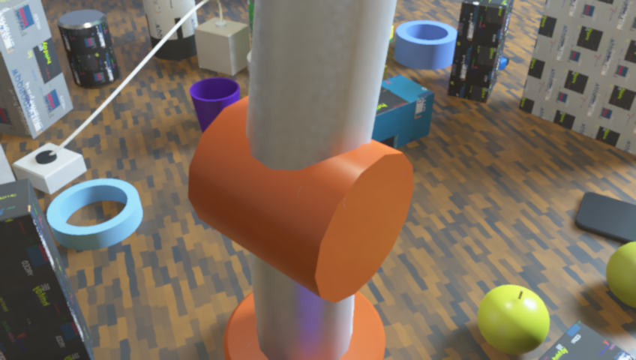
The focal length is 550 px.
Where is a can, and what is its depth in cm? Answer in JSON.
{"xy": [88, 49], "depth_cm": 87.0}
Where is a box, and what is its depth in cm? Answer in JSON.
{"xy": [478, 48], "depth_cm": 83.4}
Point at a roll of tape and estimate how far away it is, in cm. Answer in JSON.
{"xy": [100, 232], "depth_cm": 60.3}
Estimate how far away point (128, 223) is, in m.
0.626
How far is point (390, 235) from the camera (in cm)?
39.3
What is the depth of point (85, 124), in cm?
71.2
